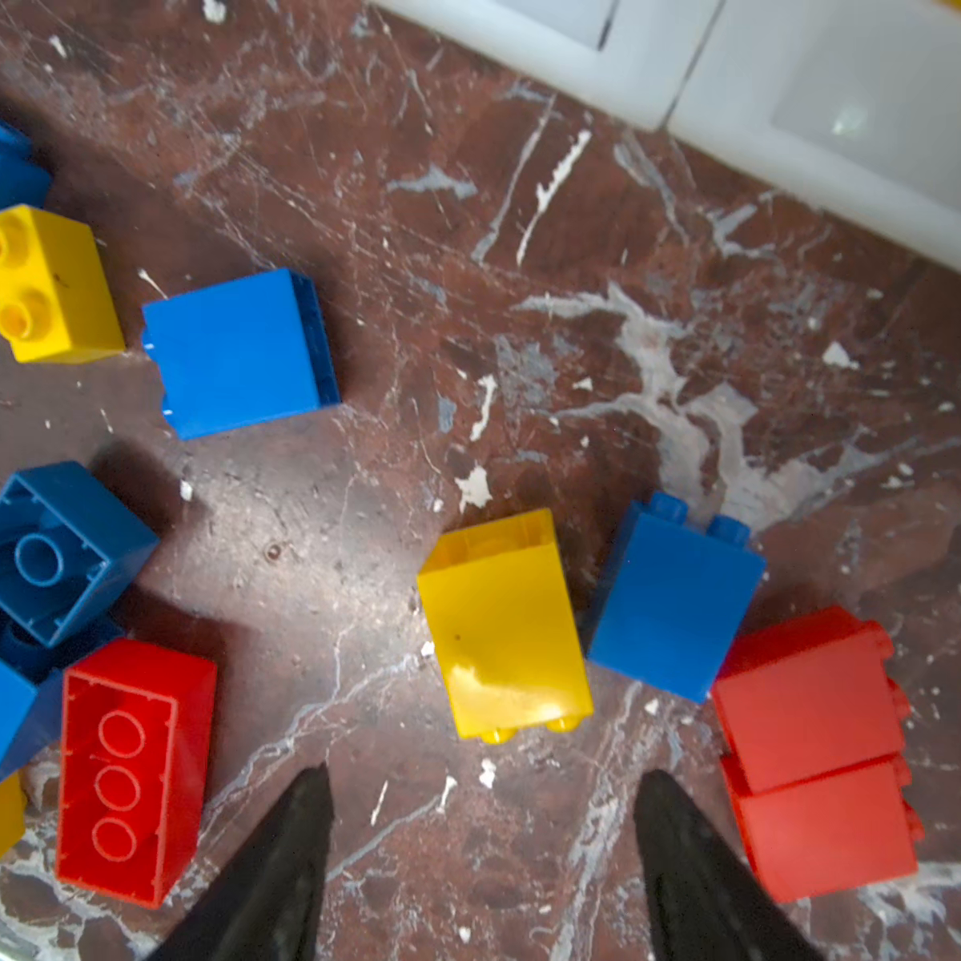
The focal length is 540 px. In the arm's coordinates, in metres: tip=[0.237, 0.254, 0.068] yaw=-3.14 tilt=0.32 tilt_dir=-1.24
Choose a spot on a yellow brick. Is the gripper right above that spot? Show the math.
Yellow brick: at (492, 578)
Where the gripper would land: (496, 699)
Offset right in the image ≈ -0.001 m
Offset up in the image ≈ 0.027 m
Image right, in the arm's axes = (cos(yaw), sin(yaw)) = (cos(-3.14), sin(-3.14)) = (-1.000, -0.002)
Image up, in the arm's axes = (-sin(yaw), cos(yaw)) = (0.002, -1.000)
Move = offset right × image right + offset up × image up = -0.001 × (-1.000, -0.002) + 0.027 × (0.002, -1.000) = (0.001, -0.027) m
New position = tip + move = (0.237, 0.254) + (0.001, -0.027) = (0.238, 0.227) m
Length of the move = √(0.001² + (-0.027)²) = 0.027 m
Lined up (within 0.02 m)? 0.027 ≥ 0.02, so no
